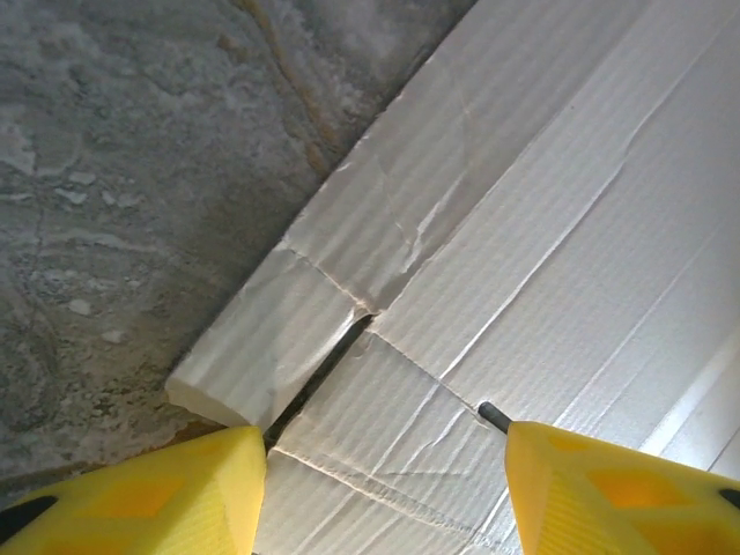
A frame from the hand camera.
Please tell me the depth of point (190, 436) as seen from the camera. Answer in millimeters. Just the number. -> 86
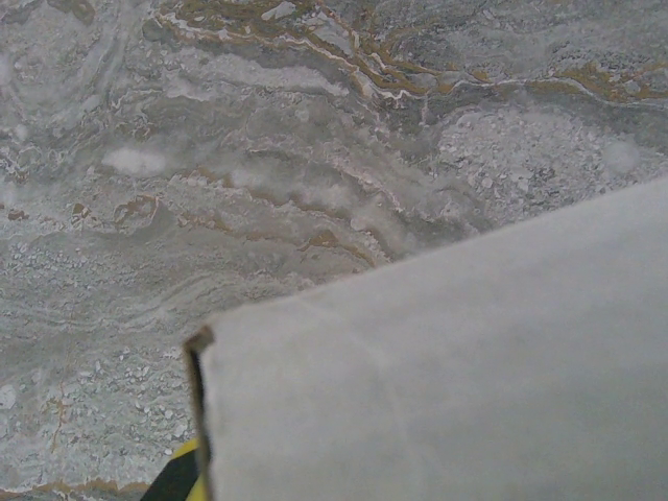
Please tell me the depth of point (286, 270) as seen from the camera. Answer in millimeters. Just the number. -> 161
